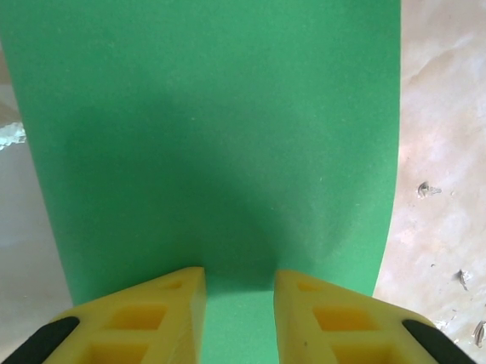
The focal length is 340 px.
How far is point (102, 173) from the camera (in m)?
0.087
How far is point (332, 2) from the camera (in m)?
0.096
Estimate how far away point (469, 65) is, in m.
0.122
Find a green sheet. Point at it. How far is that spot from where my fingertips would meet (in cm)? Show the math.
Where the fingertips would meet: at (240, 284), depth ~ 9.4 cm
Green sheet: at (208, 99), depth ~ 9.2 cm
Ahead = object depth - fingertip depth = 9.2 - 9.4 = -0.2 cm
Right of the fingertips ~ -0.9 cm
Down from the fingertips ~ -5.1 cm
Distance = sqrt(ahead**2 + right**2 + down**2) = sqrt((-0.2)**2 + (-0.9)**2 + (-5.1)**2) = 5.2 cm
